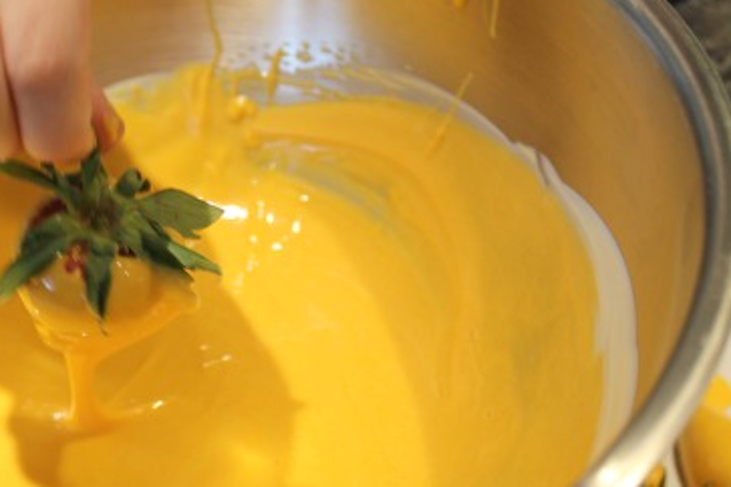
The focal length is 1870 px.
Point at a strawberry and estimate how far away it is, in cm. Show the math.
Location: (103, 228)
Edges: (25, 232), (220, 216)
Span in pixels = √((220 − 25)² + (232 − 216)²) = 196 px
Actual span ≈ 4.3 cm
Distance = focal length × actual span / span in pixels = 1870 × 4.3 / 196 = 41.0 cm
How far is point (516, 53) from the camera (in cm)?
43.7
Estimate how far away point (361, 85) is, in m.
0.476
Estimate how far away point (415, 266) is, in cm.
46.6
